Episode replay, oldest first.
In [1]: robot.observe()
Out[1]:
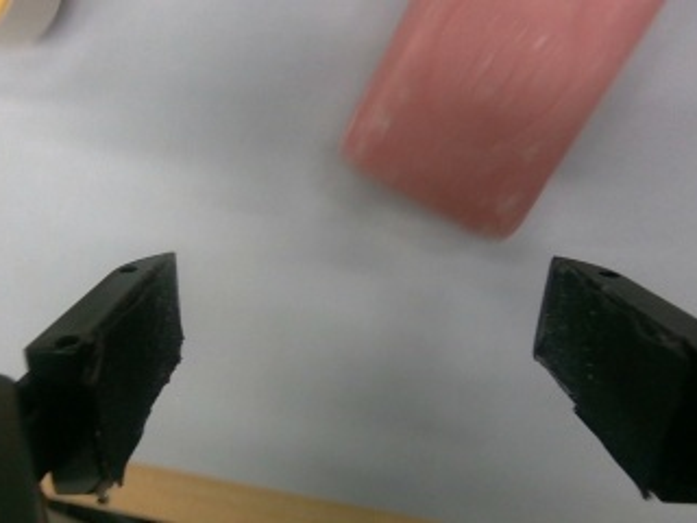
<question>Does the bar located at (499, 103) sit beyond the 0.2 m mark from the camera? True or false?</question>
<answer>false</answer>
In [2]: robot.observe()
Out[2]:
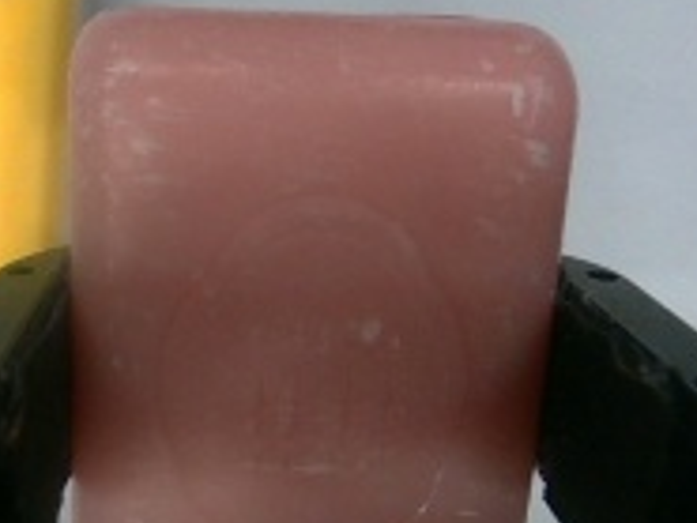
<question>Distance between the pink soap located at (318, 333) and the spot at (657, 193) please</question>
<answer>0.181 m</answer>
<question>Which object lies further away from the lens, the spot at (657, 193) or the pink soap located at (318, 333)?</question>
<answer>the spot at (657, 193)</answer>
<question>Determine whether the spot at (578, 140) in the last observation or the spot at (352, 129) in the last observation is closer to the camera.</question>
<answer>the spot at (352, 129) in the last observation</answer>
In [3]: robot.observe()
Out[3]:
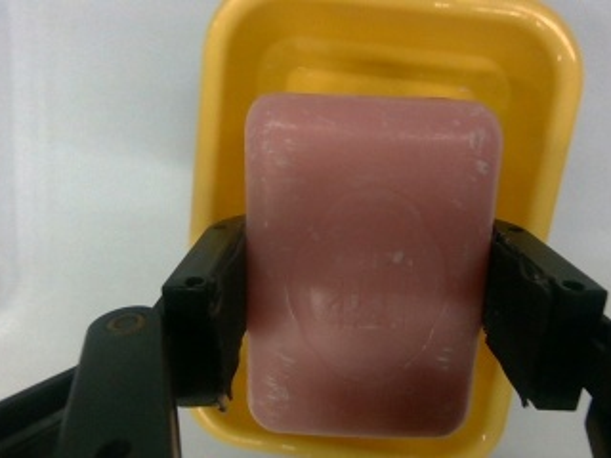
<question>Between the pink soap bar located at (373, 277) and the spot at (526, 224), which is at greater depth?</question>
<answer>the spot at (526, 224)</answer>
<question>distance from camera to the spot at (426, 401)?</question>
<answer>0.080 m</answer>
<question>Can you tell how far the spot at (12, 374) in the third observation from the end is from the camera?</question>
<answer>0.179 m</answer>
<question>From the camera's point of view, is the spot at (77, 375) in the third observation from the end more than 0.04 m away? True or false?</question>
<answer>true</answer>
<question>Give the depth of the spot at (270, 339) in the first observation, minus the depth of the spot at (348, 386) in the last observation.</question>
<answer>0.086 m</answer>
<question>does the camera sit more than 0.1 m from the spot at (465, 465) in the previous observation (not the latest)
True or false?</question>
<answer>false</answer>
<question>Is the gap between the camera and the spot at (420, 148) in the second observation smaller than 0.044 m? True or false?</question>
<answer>false</answer>
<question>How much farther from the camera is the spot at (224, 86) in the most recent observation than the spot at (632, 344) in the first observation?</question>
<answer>0.033 m</answer>
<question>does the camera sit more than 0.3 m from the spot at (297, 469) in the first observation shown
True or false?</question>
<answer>false</answer>
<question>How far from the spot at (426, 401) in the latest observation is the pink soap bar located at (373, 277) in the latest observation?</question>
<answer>0.028 m</answer>
